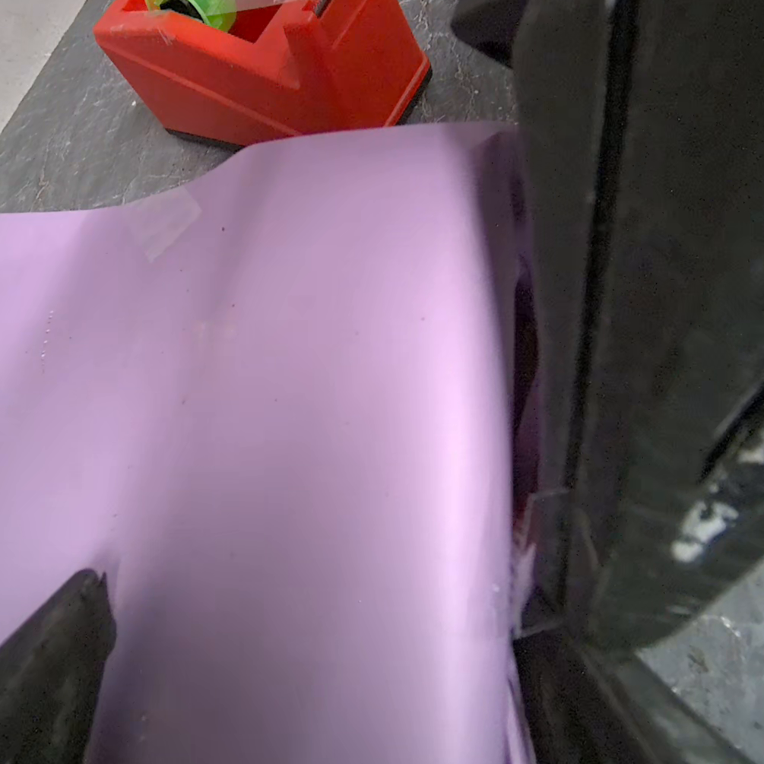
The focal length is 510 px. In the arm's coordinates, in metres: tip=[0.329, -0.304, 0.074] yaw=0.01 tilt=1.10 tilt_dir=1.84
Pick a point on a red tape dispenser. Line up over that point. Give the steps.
Red tape dispenser: pixel (254, 51)
Going straight down, the gripper lands at: (306, 610)
Gap right in the picture: about -0.025 m
Gap up in the picture: about 0.192 m
Picture right, in the arm's axes = (cos(yaw), sin(yaw)) = (cos(0.01), sin(0.01)) = (1.000, 0.010)
Picture up, in the arm's axes = (-sin(yaw), cos(yaw)) = (-0.010, 1.000)
Move = gap right * picture right + gap up * picture up = -0.025 * (1.000, 0.010) + 0.192 * (-0.010, 1.000) = (-0.027, 0.192) m
Target = tip + move = (0.329, -0.304) + (-0.027, 0.192) = (0.302, -0.112) m
Distance to move = sqrt((-0.027)^2 + 0.192^2) = 0.194 m
Lined up to begin with (within 0.02 m)? 0.194 >= 0.02, so no
